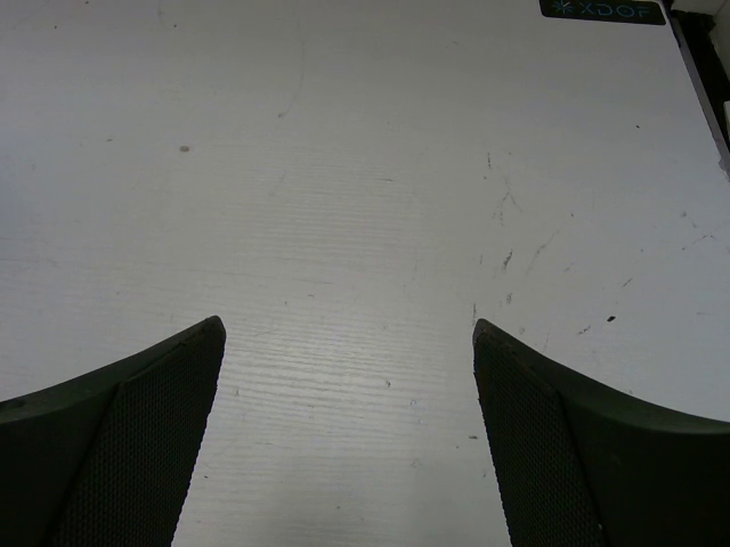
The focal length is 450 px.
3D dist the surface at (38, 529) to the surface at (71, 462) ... 1.0 centimeters
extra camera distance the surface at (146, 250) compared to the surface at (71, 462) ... 20.5 centimeters
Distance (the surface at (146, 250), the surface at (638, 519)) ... 28.5 centimeters
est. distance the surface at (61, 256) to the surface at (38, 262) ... 1.4 centimeters
